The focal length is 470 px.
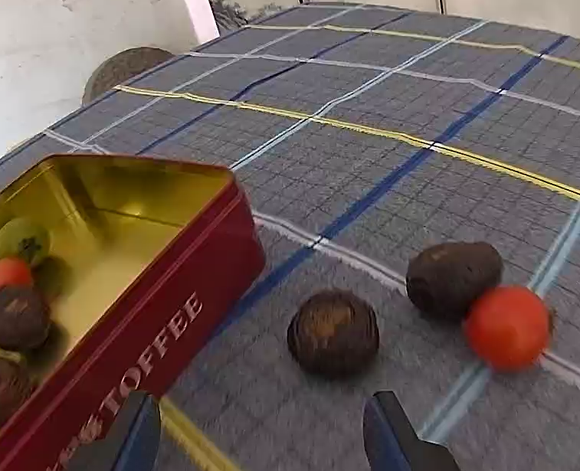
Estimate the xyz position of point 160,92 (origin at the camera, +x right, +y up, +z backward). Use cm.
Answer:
(-14.0, 16.0, -49.0)

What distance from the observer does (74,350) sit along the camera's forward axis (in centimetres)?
14.1

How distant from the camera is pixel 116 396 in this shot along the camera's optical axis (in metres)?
0.159

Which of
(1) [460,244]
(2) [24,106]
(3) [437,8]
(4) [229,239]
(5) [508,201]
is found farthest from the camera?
(2) [24,106]

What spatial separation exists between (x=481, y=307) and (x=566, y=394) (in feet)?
0.155

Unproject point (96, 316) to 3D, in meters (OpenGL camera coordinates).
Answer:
(-0.100, -0.041, -0.228)

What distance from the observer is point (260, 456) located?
15.2 cm

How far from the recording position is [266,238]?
0.247 m

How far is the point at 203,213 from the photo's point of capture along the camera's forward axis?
18.7 cm

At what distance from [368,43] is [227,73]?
0.155 meters

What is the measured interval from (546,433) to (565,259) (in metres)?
0.091

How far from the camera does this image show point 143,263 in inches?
9.91

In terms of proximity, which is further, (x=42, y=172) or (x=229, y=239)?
(x=42, y=172)

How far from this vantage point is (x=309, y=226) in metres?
0.248

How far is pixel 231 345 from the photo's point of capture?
0.643 ft

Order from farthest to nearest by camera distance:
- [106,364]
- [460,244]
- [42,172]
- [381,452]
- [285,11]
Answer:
1. [285,11]
2. [42,172]
3. [460,244]
4. [106,364]
5. [381,452]

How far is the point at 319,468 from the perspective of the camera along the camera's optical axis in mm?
145

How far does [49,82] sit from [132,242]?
1529 mm

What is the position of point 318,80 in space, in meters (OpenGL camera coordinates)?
(0.027, 0.140, -0.411)

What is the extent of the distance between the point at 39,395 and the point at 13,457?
2.4 cm

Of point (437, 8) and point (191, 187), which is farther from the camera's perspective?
point (437, 8)

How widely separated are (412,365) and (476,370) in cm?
2.5
